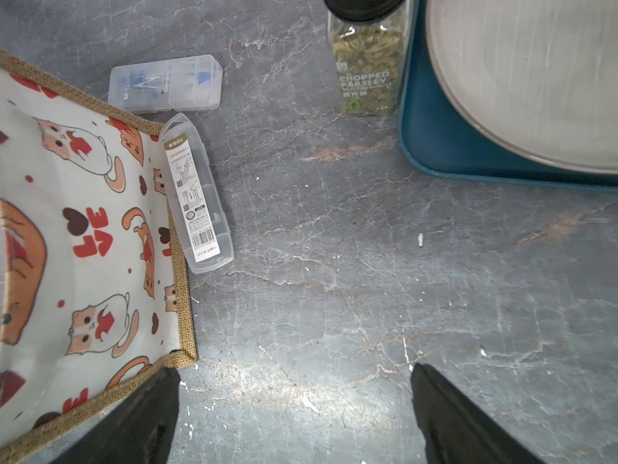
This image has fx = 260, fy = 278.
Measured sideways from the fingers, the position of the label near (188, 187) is 10.0 cm to the left.
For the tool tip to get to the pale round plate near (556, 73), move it 16.6 cm to the right, 9.8 cm up and 13.0 cm forward.
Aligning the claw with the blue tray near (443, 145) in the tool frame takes 10.6 cm to the right and 5.5 cm up.
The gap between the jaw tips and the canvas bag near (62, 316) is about 12.4 cm.
